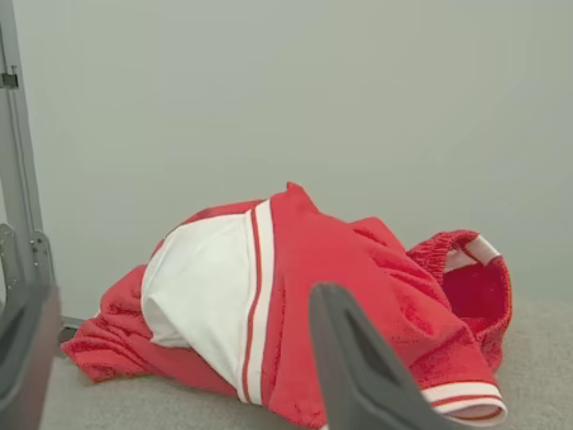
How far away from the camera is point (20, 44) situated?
877mm

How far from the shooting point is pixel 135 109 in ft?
2.873

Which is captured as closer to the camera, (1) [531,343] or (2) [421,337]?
(2) [421,337]

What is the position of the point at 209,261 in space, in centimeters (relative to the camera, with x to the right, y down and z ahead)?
(-4.8, 2.9, 38.8)

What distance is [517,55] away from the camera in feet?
2.499

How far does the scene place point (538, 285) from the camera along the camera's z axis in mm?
836

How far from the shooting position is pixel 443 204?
2.728 feet

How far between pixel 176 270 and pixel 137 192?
557 mm

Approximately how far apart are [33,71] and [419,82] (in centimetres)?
53.9

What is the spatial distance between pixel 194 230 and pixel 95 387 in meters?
0.126

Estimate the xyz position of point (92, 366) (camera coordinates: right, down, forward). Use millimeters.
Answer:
(-128, 101, 393)

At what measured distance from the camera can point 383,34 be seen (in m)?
0.783

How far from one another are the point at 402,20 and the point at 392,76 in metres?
0.063

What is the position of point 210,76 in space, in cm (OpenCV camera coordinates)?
(-10.2, -18.5, 83.8)

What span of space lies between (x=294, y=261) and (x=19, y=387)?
295mm

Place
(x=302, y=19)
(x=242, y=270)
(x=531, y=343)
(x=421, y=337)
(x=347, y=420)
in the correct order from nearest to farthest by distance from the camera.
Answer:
(x=347, y=420), (x=421, y=337), (x=242, y=270), (x=531, y=343), (x=302, y=19)

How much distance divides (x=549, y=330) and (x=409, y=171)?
386mm

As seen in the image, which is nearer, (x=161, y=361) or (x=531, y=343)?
(x=161, y=361)

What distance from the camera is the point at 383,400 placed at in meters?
0.082

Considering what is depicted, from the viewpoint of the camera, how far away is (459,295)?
0.448m

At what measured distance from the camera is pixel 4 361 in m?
0.079

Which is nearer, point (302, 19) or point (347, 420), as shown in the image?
point (347, 420)

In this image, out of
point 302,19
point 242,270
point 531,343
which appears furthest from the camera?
point 302,19
